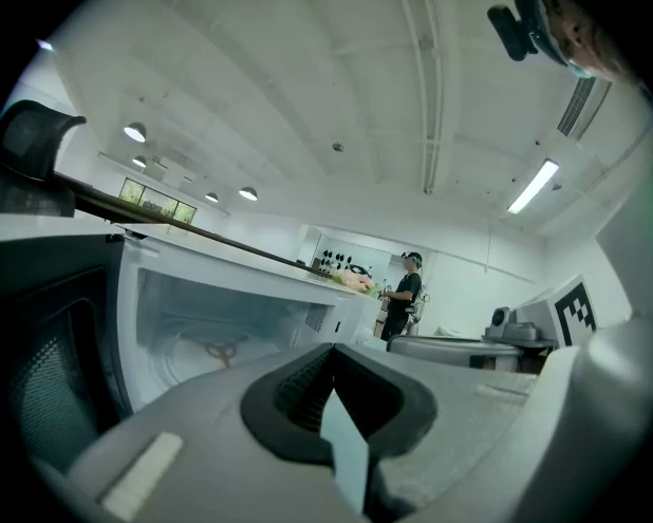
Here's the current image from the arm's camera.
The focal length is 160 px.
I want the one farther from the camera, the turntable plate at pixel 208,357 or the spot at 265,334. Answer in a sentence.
The spot at 265,334 lies farther out.
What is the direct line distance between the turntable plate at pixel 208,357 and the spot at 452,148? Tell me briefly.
Roughly 3.26 m.
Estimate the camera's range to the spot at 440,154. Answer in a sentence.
It's 1.91 m away.
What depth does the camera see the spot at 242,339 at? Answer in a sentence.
It's 0.33 m away.
